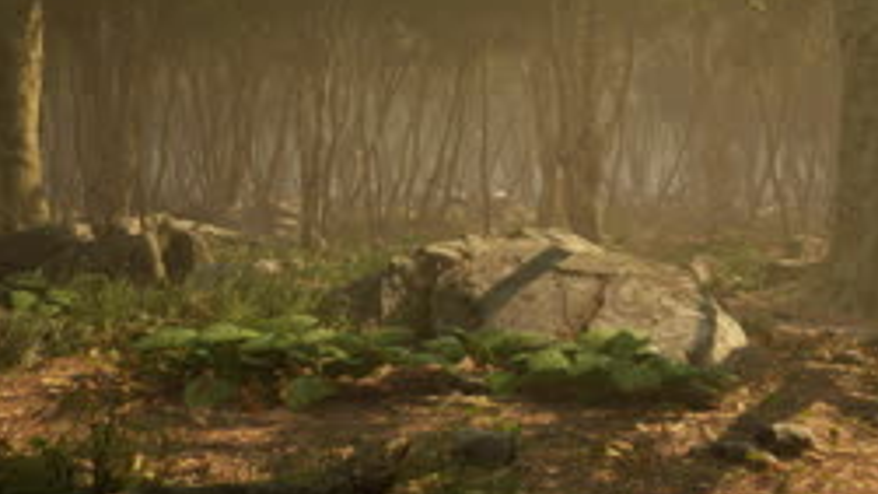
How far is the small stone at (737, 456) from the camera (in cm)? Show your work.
Edge pixels: (708, 444), (778, 461)
Physical size: about 41.1 cm
Size in pixels = sqrt((778 - 708)^2 + (461 - 444)^2) = 72 px
Focal length: about 810 px
Distance = focal length * physical size / size in pixels = 810 * 41.1 / 72 = 462.4 cm
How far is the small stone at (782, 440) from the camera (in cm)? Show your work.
Edge pixels: (755, 439), (818, 440)
Physical size: about 37.8 cm
Size in pixels = sqrt((818 - 755)^2 + (440 - 439)^2) = 63 px
Distance = focal length * physical size / size in pixels = 810 * 37.8 / 63 = 486.0 cm
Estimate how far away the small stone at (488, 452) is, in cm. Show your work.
Edge pixels: (449, 451), (519, 448)
Physical size: about 36.4 cm
Size in pixels = sqrt((519 - 449)^2 + (451 - 448)^2) = 70 px
Distance = focal length * physical size / size in pixels = 810 * 36.4 / 70 = 421.2 cm
